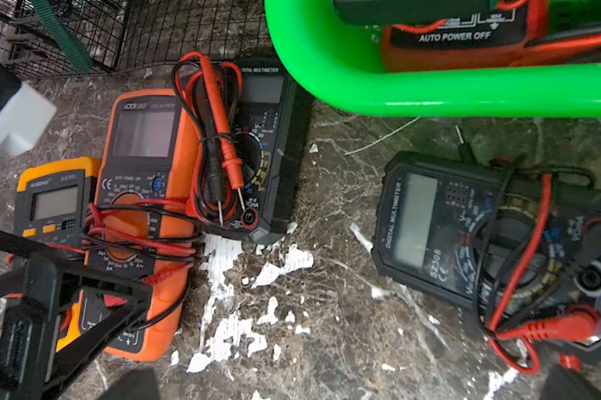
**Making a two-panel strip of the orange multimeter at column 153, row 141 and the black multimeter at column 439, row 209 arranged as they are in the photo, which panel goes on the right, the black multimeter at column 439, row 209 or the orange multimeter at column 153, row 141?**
The black multimeter

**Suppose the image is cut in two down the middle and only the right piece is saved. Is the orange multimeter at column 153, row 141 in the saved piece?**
No

